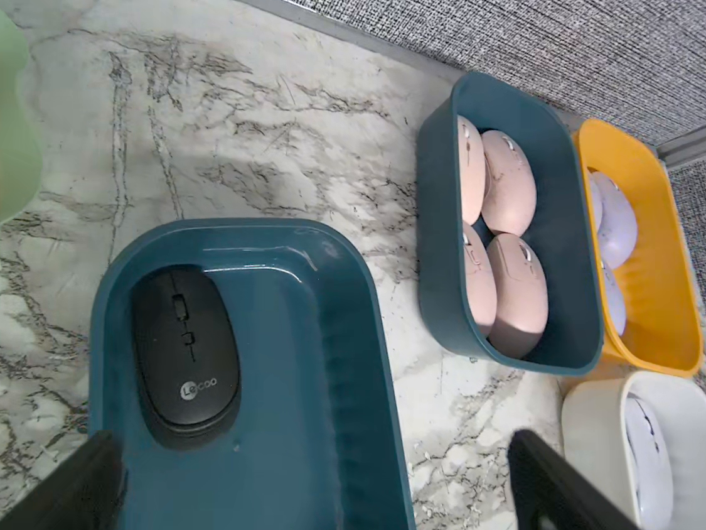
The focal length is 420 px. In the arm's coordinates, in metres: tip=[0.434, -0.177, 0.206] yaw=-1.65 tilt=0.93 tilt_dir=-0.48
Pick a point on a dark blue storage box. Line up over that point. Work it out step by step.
Dark blue storage box: at (287, 500)
Where the gripper would land: (172, 410)
Offset right in the picture: about 0.081 m
Offset up in the picture: about -0.053 m
Picture right, in the arm's axes = (cos(yaw), sin(yaw)) = (cos(-1.65), sin(-1.65)) = (-0.079, -0.997)
Picture up, in the arm's axes = (-sin(yaw), cos(yaw)) = (0.997, -0.079)
Move = offset right * picture right + offset up * picture up = 0.081 * (-0.079, -0.997) + (-0.053) * (0.997, -0.079) = (-0.059, -0.077) m
New position = tip + move = (0.434, -0.177) + (-0.059, -0.077) = (0.375, -0.254) m
Distance to move = sqrt((-0.059)^2 + (-0.077)^2) = 0.097 m
Lined up before the move (within 0.02 m)? 0.097 >= 0.02, so no
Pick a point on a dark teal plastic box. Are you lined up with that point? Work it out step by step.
Dark teal plastic box: at (492, 103)
Where the gripper would land: (172, 410)
Offset right in the picture: about 0.268 m
Offset up in the picture: about 0.244 m
Picture right, in the arm's axes = (cos(yaw), sin(yaw)) = (cos(-1.65), sin(-1.65)) = (-0.079, -0.997)
Picture up, in the arm's axes = (-sin(yaw), cos(yaw)) = (0.997, -0.079)
Move = offset right * picture right + offset up * picture up = 0.268 * (-0.079, -0.997) + 0.244 * (0.997, -0.079) = (0.222, -0.286) m
New position = tip + move = (0.434, -0.177) + (0.222, -0.286) = (0.656, -0.463) m
Distance to move = sqrt(0.222^2 + (-0.286)^2) = 0.362 m
Lined up (within 0.02 m)? 0.362 >= 0.02, so no
